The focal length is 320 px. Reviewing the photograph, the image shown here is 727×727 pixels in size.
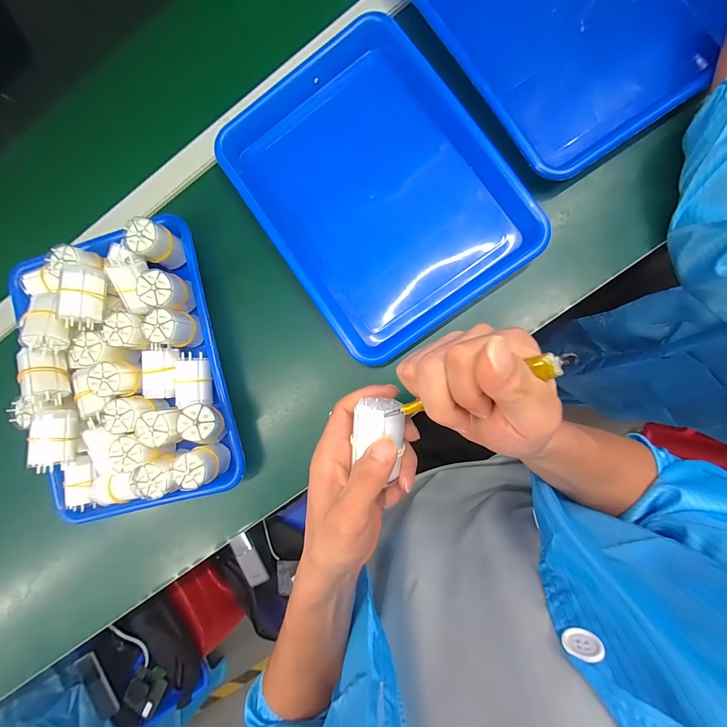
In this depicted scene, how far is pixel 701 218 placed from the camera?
0.978 feet

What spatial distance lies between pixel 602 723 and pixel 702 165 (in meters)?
0.431

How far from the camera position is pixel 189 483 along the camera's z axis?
33.4 cm

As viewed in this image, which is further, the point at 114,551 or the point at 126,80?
the point at 114,551

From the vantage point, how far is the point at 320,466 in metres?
0.235

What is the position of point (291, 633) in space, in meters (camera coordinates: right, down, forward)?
(-0.061, 0.226, 0.267)

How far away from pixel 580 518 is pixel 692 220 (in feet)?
0.983

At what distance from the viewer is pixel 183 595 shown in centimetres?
68.3

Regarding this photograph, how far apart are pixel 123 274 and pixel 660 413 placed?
855 millimetres

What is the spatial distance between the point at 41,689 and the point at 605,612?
1.179 m

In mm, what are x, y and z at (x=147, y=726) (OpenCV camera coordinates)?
(-459, 771, 679)

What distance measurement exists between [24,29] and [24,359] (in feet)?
1.836

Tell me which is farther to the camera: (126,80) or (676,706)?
(126,80)

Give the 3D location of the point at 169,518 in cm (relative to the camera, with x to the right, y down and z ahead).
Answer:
(-87.3, 69.7, 144.1)

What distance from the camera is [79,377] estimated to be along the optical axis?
1.203 feet

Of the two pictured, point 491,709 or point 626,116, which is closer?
point 491,709

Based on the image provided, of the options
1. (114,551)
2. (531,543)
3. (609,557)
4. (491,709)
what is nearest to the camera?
(491,709)

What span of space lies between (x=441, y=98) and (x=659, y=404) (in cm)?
61.3

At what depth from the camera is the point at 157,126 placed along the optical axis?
0.563 meters

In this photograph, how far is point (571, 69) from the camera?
13.84 inches

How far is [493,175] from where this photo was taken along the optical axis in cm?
35.0

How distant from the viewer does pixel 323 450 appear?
23.8 centimetres

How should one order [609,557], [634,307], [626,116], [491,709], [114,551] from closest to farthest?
1. [491,709]
2. [609,557]
3. [626,116]
4. [634,307]
5. [114,551]
